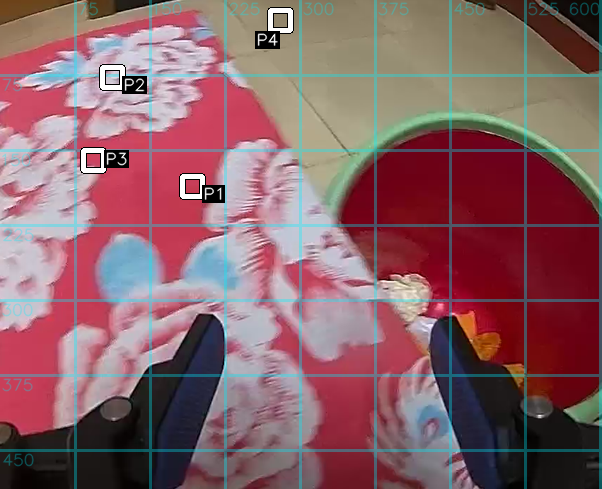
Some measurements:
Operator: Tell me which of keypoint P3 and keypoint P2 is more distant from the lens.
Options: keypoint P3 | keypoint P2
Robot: keypoint P2
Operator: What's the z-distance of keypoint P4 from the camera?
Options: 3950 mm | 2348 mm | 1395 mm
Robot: 1395 mm
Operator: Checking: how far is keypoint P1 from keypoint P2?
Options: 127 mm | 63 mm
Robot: 127 mm
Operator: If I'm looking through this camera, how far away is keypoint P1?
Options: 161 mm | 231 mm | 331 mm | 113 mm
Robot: 231 mm
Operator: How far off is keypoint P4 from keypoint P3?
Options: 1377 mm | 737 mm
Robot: 1377 mm
